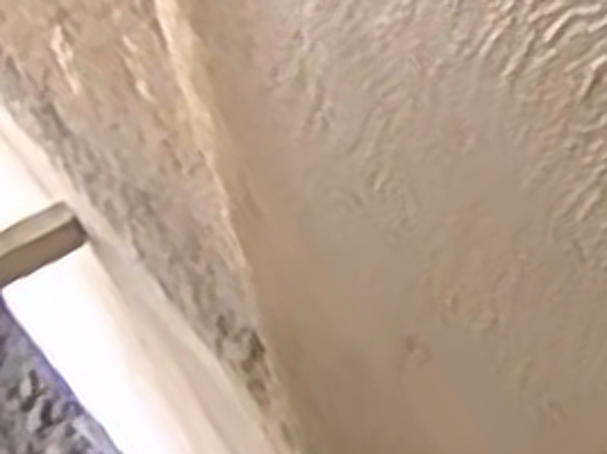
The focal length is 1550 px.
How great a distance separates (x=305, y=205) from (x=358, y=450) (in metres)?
0.437

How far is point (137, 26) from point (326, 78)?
16.45 inches

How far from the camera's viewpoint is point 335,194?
0.940 m

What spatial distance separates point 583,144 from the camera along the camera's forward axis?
0.610 meters

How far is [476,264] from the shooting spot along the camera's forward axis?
806 millimetres

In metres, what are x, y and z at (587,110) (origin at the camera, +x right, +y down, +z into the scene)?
(0.109, -0.045, 0.589)

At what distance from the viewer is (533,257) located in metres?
0.727

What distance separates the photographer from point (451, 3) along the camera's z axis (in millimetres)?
637

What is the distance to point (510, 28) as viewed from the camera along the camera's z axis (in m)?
0.604

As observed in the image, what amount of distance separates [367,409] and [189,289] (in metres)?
0.396

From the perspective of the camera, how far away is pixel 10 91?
1822 millimetres

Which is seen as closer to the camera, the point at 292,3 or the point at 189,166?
the point at 292,3

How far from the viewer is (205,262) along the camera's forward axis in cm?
156.5

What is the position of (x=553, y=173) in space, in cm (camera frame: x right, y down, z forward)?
(10.6, -2.3, 65.1)

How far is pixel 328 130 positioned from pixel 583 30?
0.331m

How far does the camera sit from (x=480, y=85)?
2.176 feet

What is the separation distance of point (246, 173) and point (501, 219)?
35.7cm

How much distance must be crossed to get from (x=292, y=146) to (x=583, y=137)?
1.193 ft

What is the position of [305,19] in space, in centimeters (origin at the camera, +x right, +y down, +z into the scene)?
(0.1, -10.6, 79.7)
